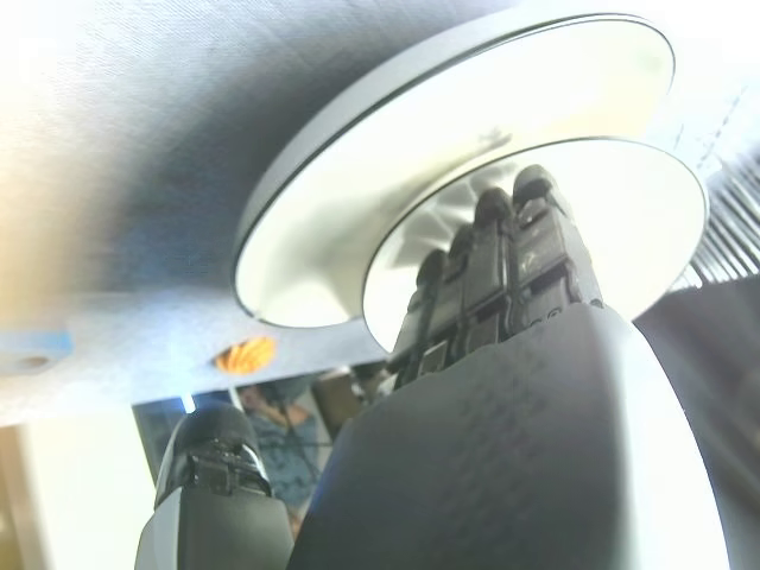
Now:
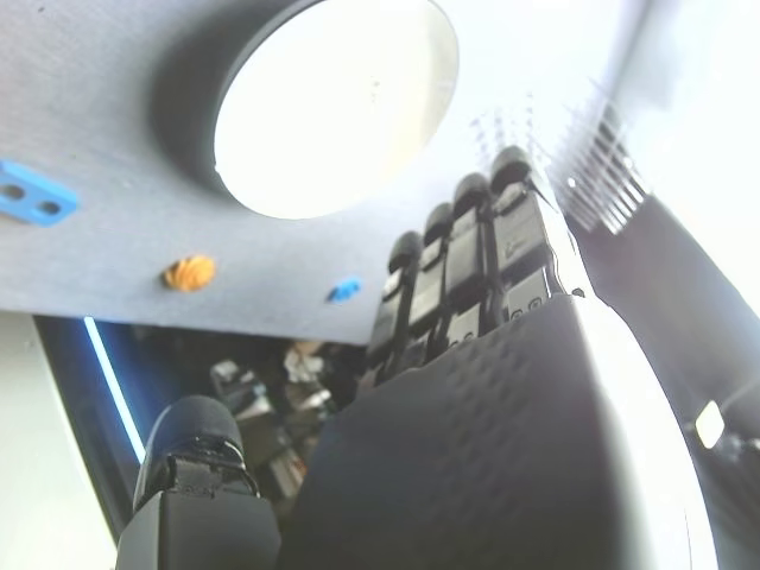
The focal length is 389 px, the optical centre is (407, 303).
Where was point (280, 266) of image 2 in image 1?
[354, 323]
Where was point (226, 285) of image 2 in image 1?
[291, 349]
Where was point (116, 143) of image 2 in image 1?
[105, 279]
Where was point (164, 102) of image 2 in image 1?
[162, 225]
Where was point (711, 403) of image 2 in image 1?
out of view
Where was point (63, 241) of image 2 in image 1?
[75, 368]
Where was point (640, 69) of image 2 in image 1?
out of view
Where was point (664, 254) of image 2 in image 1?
out of view
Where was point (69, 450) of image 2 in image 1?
[143, 481]
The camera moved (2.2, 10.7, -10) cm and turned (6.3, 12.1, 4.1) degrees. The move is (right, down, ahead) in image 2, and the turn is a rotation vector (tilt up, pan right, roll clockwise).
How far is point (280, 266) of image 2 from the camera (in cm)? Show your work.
Same point in image 1: (354, 323)
Lens distortion: small
With the camera's turn undone = (354, 323) rotated by (-6.3, -12.1, -4.1) degrees = (269, 376)
Shift in y = 376 − 266 = 110 px
Pixels from centre = 376 − 303 = 73 px
Depth = (focal length × move down − pixels from centre × move ahead) ÷ shift = (389 × 10.7 − 73 × (-10)) ÷ 110 = (4162.3 − (-730)) ÷ 110 = 4892.3 ÷ 110 = 44.5 cm
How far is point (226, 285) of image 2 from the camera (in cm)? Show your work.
Same point in image 1: (291, 349)
Lens distortion: small
With the camera's turn undone = (291, 349) rotated by (-6.3, -12.1, -4.1) degrees = (196, 412)
Shift in y = 412 − 285 = 127 px
Pixels from centre = 412 − 303 = 109 px
Depth = (focal length × move down − pixels from centre × move ahead) ÷ shift = (389 × 10.7 − 109 × (-10)) ÷ 127 = (4162.3 − (-1090)) ÷ 127 = 5252.3 ÷ 127 = 41.4 cm
